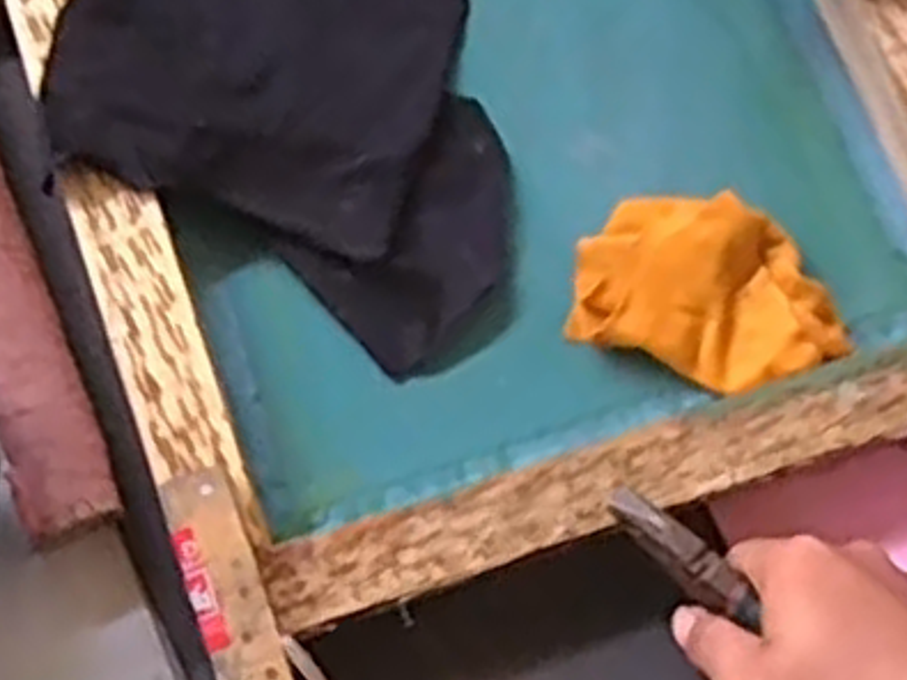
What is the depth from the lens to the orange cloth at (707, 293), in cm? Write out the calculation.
Opposite edges: (564, 329), (847, 329)
Actual size across the line of sight ≈ 11.7 cm
Size in the image = 847 - 564 = 283 px
Focal length ≈ 1410 px
Depth = focal length · actual size / size in the image = 1410 · 11.7 / 283 = 58.3 cm
